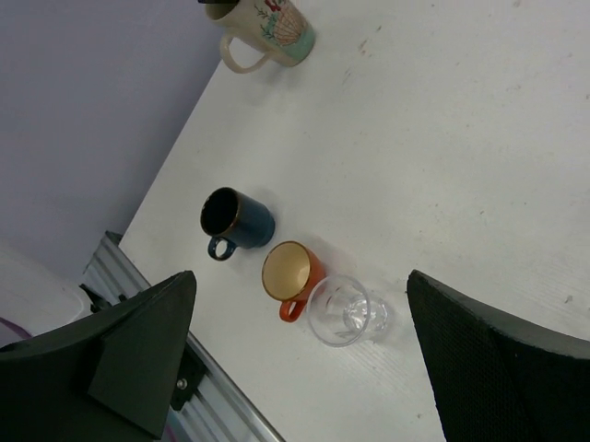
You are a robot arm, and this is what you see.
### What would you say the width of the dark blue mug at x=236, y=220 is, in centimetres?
About 8.3 cm

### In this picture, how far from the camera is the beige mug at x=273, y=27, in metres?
About 0.483 m

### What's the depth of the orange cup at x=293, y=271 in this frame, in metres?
About 0.381 m

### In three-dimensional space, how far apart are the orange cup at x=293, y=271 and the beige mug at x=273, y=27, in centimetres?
About 33.2 cm

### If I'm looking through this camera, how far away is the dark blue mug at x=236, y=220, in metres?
About 0.413 m

